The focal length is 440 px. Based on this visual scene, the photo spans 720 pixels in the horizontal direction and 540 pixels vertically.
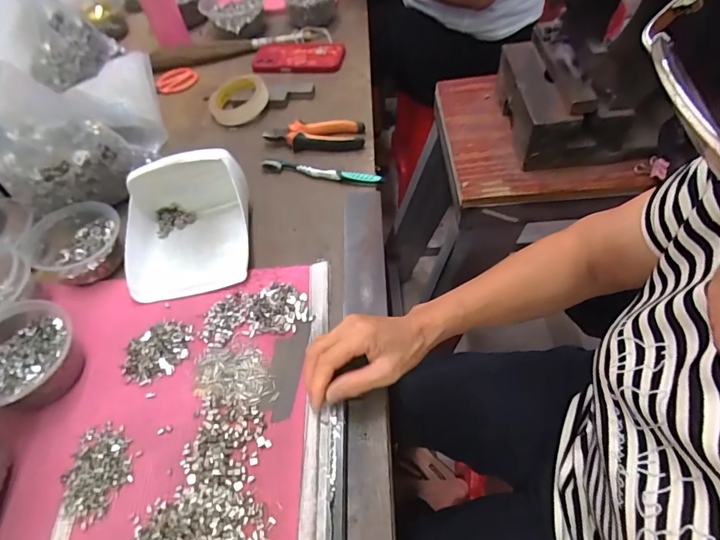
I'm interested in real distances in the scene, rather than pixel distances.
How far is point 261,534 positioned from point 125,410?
0.19 meters

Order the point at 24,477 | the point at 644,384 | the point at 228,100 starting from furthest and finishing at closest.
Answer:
1. the point at 228,100
2. the point at 24,477
3. the point at 644,384

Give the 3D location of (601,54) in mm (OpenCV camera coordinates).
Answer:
(296, -264, 559)

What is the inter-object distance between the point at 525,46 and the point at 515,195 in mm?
250

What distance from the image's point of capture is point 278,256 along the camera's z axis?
54.6cm

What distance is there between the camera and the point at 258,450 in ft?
1.31

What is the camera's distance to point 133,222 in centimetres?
56.4

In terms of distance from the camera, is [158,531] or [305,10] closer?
[158,531]

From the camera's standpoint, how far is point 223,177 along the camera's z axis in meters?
0.60

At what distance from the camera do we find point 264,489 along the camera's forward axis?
0.38m

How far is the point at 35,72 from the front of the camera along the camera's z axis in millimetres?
828

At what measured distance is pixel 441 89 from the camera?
2.570 feet

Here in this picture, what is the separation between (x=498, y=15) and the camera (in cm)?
104.9

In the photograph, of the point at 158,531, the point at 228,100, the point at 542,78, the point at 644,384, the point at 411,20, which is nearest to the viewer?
the point at 644,384

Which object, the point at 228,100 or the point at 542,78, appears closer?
the point at 542,78

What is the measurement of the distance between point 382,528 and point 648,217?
0.34m

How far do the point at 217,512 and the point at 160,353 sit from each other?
0.18 m

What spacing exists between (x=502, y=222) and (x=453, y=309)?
29.7 cm

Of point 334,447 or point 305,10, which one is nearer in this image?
point 334,447

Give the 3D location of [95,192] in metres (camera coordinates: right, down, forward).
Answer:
(-0.352, -0.102, 0.573)

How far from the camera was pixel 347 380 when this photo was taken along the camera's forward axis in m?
0.39

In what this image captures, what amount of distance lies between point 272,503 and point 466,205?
45.9cm

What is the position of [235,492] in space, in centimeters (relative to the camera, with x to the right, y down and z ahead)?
(-11.0, 19.7, 37.6)
